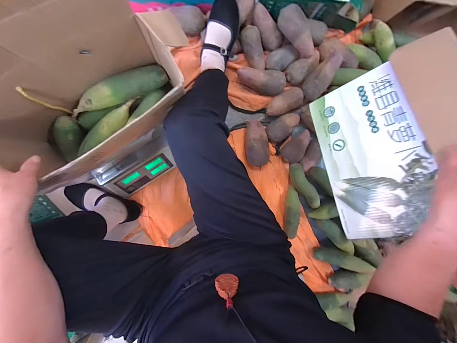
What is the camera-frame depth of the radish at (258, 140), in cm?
70.9
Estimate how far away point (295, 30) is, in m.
0.62
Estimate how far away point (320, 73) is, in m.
0.65
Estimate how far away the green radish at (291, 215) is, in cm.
76.0
